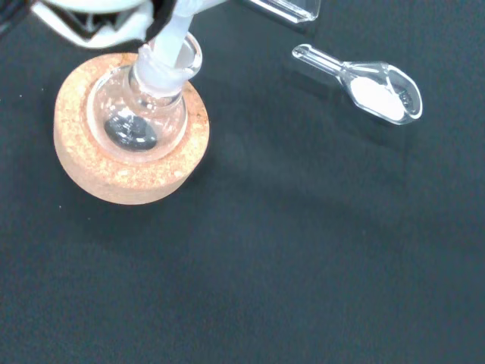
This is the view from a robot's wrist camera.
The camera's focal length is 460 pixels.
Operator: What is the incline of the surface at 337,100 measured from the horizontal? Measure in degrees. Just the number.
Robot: 0
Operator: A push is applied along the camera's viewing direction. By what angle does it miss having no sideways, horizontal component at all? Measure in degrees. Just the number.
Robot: 30
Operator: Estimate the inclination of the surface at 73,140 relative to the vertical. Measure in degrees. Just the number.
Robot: 80
